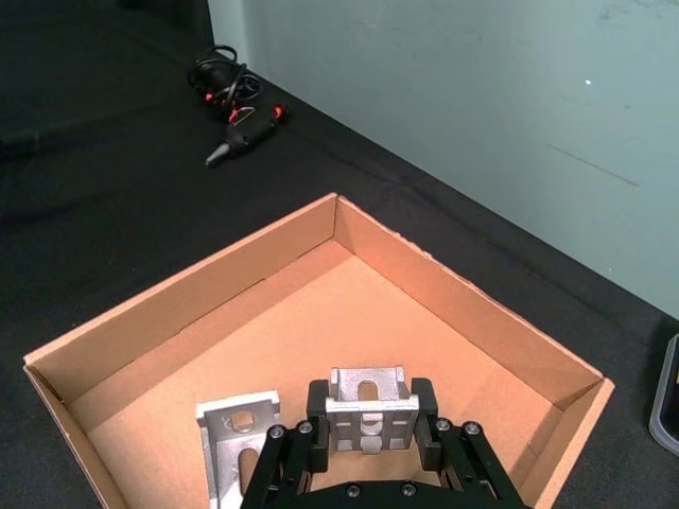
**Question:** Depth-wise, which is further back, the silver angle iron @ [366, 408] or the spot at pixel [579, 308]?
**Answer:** It's the spot at pixel [579, 308].

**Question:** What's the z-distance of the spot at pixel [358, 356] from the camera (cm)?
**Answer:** I'd estimate 24.7 centimetres.

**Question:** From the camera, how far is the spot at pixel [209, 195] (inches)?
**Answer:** Looks like 13.5 inches.

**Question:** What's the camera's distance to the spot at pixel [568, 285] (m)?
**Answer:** Around 0.309 metres.

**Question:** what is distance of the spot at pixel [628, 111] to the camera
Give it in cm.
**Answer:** That's 48.5 centimetres.

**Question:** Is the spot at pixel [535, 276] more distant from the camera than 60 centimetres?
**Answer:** Nope.

